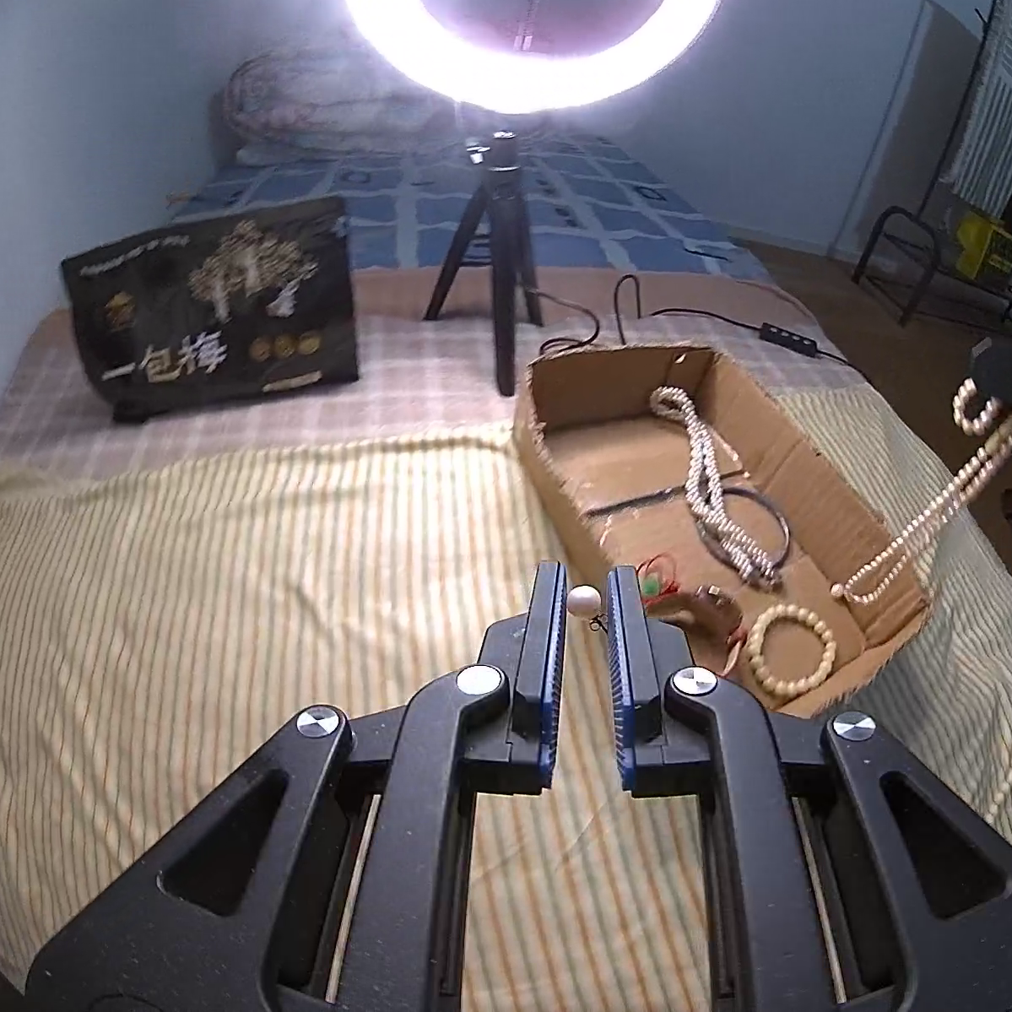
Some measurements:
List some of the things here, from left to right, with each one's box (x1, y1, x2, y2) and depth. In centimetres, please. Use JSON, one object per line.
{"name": "black plastic package", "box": [62, 197, 358, 421], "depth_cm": 31.1}
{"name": "rolled blanket", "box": [224, 35, 453, 156], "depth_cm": 78.0}
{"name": "black tripod", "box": [425, 132, 543, 397], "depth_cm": 35.2}
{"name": "cardboard box", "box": [515, 344, 928, 716], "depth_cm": 35.1}

